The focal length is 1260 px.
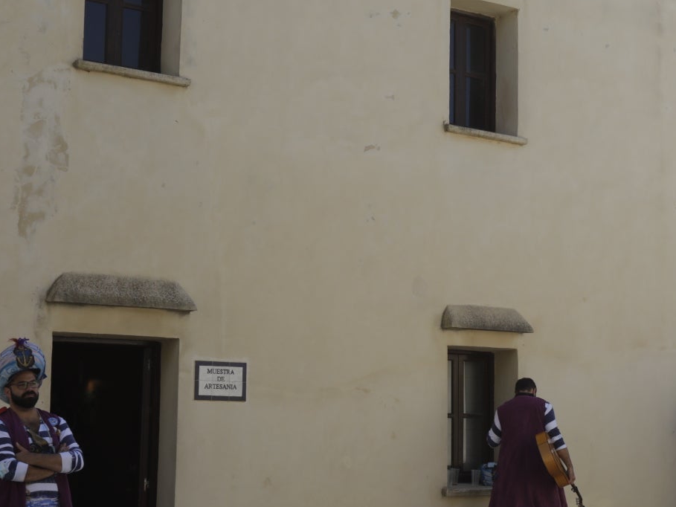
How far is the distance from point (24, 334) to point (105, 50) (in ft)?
8.09

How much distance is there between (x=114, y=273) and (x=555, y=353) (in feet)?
15.3

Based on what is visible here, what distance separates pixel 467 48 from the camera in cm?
1251

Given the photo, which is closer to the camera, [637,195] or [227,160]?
[227,160]

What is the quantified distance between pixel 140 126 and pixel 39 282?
149 centimetres

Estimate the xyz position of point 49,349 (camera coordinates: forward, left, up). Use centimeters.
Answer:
(939, 212, -71)

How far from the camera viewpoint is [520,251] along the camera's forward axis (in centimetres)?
1214

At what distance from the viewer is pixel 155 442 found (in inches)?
398

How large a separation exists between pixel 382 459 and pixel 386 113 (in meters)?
3.08

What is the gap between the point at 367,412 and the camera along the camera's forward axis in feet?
35.9

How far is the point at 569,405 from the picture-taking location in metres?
12.3

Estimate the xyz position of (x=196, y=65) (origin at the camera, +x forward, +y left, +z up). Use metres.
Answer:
(10.30, 1.14, 1.53)

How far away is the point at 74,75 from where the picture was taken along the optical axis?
975 cm

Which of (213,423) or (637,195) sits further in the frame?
(637,195)

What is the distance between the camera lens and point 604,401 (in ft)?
41.2

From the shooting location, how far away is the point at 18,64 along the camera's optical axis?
9519mm

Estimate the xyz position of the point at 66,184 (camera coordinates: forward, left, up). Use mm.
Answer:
(9626, 2045, 518)

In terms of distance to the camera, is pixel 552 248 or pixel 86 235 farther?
pixel 552 248

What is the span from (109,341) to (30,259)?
94 centimetres

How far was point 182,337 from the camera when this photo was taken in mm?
9955

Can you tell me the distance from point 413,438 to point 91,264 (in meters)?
3.37
